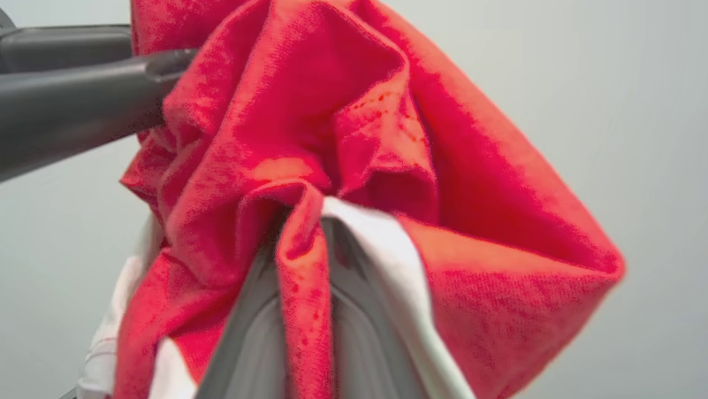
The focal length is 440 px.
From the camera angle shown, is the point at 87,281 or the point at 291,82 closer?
the point at 291,82

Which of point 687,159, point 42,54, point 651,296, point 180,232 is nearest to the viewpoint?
point 180,232

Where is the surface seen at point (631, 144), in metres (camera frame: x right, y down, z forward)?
(0.306, -0.062, 0.518)

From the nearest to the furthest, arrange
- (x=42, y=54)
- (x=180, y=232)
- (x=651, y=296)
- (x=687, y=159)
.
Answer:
1. (x=180, y=232)
2. (x=42, y=54)
3. (x=687, y=159)
4. (x=651, y=296)

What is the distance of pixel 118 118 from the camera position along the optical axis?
10.0 cm

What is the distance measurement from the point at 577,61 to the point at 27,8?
622mm

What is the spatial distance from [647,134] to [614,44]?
104 mm

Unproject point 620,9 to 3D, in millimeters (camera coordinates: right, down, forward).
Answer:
(278, -199, 475)

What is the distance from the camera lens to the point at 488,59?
1.771ft

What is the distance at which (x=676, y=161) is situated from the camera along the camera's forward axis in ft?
1.662

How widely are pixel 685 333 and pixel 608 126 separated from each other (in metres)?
0.265

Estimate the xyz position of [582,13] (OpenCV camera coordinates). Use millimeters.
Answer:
(246, -201, 489)

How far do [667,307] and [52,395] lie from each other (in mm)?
835

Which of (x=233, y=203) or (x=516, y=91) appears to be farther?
(x=516, y=91)

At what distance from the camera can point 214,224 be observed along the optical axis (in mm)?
100

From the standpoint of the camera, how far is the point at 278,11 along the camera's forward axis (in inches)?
3.85

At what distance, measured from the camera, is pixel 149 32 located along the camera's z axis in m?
0.117

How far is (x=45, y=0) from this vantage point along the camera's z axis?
444mm

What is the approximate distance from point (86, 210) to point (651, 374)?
77.4 centimetres

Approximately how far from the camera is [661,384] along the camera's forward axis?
1.928 feet

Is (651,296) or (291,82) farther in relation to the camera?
(651,296)

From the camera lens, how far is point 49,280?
0.552m

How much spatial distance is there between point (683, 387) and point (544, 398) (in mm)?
164
